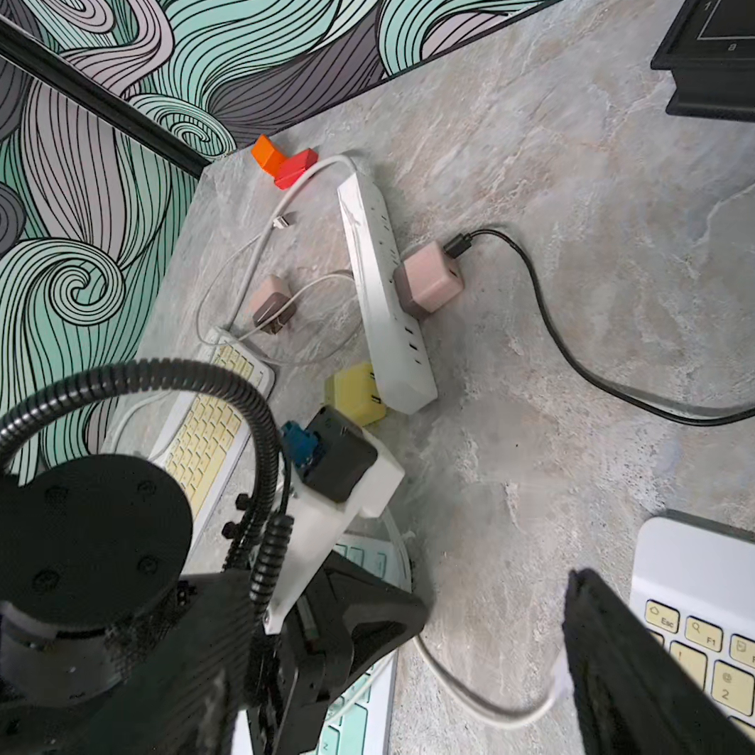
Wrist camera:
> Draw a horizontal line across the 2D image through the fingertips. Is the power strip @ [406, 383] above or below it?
above
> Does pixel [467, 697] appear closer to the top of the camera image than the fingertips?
no
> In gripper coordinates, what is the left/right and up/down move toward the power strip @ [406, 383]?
right by 0.4 cm, down by 9.5 cm
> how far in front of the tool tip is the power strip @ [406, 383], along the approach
approx. 21.8 cm
